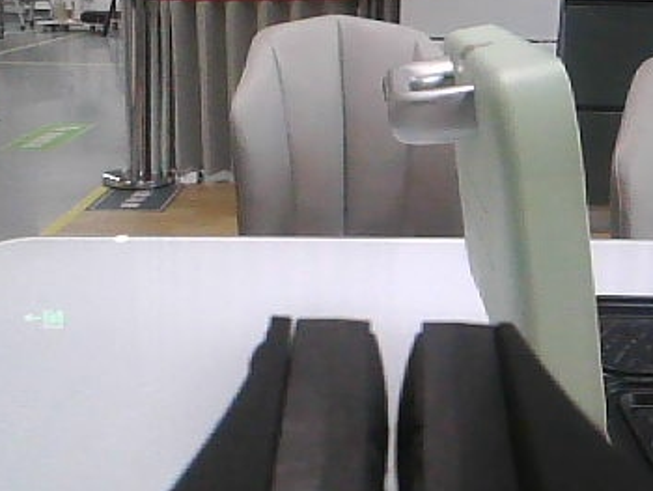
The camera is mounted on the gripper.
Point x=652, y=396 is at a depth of 0.47 metres.
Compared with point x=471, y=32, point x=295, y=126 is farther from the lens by 1.23 metres.
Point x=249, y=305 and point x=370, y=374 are 0.66 metres apart.
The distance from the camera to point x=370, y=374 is 0.10 metres.
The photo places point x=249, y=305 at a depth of 0.76 metres.
